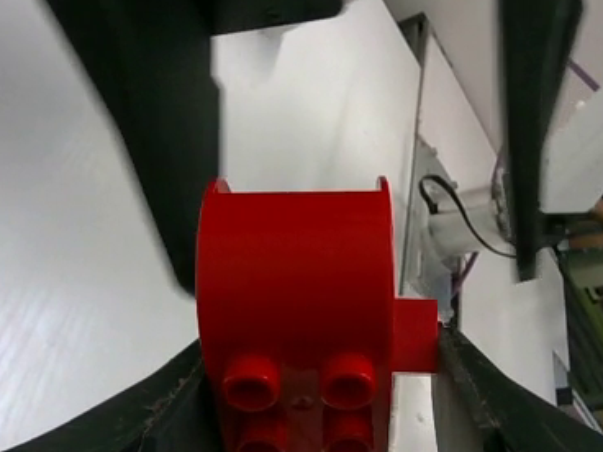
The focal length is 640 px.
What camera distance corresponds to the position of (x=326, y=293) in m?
0.102

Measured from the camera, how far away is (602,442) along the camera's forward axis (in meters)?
0.075

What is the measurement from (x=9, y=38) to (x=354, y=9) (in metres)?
0.428

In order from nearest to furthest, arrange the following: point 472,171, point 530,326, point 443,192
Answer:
1. point 443,192
2. point 472,171
3. point 530,326

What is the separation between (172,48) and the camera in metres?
0.151

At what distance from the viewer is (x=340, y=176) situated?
55.3 cm

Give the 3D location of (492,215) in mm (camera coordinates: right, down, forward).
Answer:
(194, -11, 637)

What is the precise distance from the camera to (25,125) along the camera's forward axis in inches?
12.15

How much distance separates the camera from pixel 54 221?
0.307 metres

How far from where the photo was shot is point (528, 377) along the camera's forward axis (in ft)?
2.863

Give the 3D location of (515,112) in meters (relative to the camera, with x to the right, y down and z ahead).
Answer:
(0.040, -0.021, 0.119)

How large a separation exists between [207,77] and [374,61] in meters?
0.538

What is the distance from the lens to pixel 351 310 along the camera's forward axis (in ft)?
0.336

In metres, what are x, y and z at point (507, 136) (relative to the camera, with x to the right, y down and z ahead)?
(0.039, -0.017, 0.121)

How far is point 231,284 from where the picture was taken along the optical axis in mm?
104

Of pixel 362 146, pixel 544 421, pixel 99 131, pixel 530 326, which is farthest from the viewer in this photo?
pixel 530 326

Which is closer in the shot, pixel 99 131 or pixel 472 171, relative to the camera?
pixel 99 131

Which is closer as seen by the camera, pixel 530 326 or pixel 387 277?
pixel 387 277

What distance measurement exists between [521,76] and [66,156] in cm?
25.6

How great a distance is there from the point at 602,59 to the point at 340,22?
1.456 feet

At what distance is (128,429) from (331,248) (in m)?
0.040

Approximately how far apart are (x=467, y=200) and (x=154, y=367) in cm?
42.4

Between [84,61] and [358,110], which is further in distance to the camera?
[358,110]
